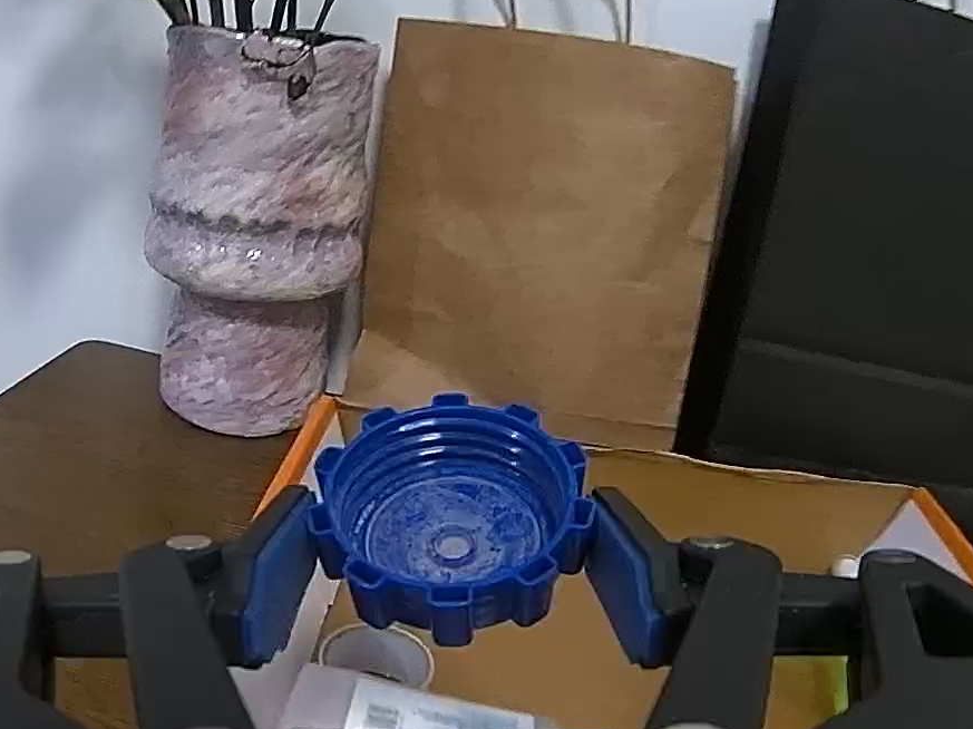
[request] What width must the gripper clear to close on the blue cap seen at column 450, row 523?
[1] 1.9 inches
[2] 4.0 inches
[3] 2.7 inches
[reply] 1
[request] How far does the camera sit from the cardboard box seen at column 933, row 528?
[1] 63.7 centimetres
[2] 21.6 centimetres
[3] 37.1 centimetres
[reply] 3
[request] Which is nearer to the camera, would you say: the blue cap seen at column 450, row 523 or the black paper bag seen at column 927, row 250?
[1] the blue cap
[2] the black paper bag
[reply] 1
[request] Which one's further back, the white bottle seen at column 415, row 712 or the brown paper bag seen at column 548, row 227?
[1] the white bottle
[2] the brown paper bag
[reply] 2
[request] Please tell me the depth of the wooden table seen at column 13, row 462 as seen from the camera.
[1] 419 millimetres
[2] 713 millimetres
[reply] 1
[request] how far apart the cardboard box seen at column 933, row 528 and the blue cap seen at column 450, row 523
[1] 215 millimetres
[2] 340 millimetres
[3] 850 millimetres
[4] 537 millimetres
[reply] 2
